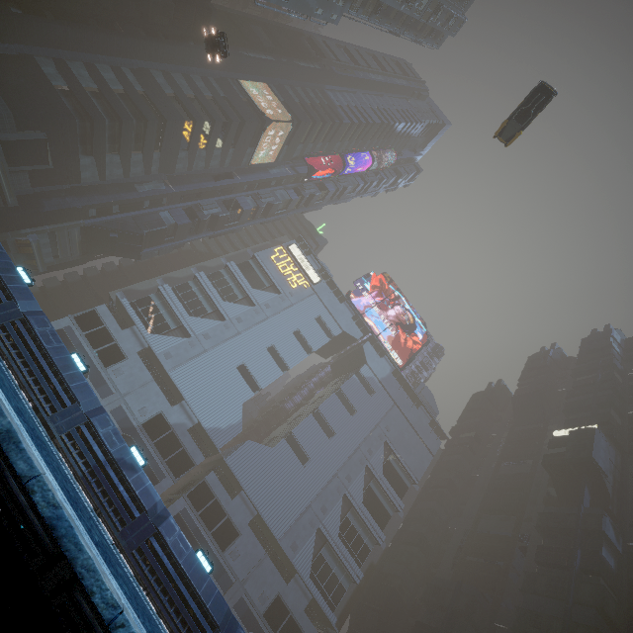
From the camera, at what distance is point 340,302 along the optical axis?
65938 millimetres

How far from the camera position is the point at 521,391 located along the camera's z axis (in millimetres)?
69062

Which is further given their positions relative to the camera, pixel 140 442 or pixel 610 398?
pixel 610 398

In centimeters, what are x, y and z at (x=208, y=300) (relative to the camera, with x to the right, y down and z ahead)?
(-1712, -258, 5003)

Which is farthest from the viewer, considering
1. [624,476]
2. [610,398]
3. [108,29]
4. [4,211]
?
[610,398]

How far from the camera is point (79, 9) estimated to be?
112 ft

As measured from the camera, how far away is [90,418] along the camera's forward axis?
15055 millimetres

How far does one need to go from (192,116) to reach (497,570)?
229 feet

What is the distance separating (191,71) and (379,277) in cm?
5028

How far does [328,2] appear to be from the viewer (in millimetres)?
38469

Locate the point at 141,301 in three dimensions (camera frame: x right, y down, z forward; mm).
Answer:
(-24700, -2169, 44781)

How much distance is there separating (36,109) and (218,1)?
54.6 meters

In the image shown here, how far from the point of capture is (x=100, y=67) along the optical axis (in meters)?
36.7

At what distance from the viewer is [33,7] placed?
104 ft

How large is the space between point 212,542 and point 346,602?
22014 millimetres

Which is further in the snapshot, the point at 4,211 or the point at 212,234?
the point at 212,234

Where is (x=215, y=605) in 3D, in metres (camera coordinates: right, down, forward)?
(-4.66, 13.30, 14.55)

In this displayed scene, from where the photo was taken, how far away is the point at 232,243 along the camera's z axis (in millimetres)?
75312

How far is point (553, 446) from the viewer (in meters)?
46.1

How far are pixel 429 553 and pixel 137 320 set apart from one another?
55868mm

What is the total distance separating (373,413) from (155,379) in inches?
1395

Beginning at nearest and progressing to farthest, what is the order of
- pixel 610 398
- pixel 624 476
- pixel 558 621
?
pixel 558 621
pixel 624 476
pixel 610 398

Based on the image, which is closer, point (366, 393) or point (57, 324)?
point (57, 324)
